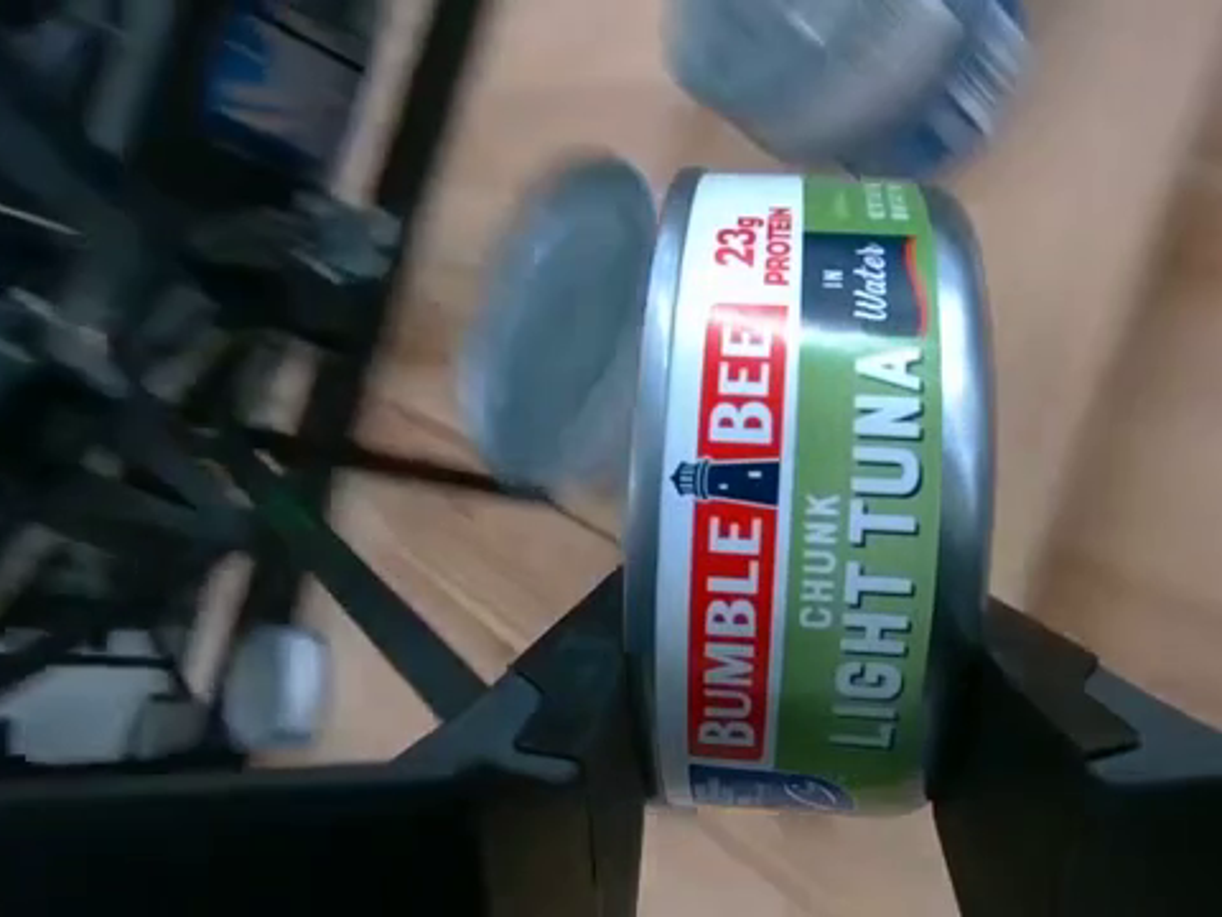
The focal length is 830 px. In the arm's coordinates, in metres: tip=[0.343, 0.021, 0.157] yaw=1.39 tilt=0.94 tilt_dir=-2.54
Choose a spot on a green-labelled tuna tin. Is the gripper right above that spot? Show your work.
Green-labelled tuna tin: at (813, 485)
Where the gripper would land: (1175, 639)
Gap right in the image ≈ 0.024 m, ignoring height (the point only appears left of the landing spot because of the viewpoint)
Gap up in the image ≈ 0.008 m
Image right, in the arm's axes = (cos(yaw), sin(yaw)) = (cos(1.39), sin(1.39)) = (0.180, 0.984)
Image up, in the arm's axes = (-sin(yaw), cos(yaw)) = (-0.984, 0.180)
Move = gap right × image right + gap up × image up = 0.024 × (0.180, 0.984) + 0.008 × (-0.984, 0.180) = (-0.004, 0.025) m
Target = tip + move = (0.343, 0.021) + (-0.004, 0.025) = (0.339, 0.046) m
Distance to move = √((-0.004)² + 0.025²) = 0.025 m
Lined up (within 0.02 m)? 0.025 ≥ 0.02, so no
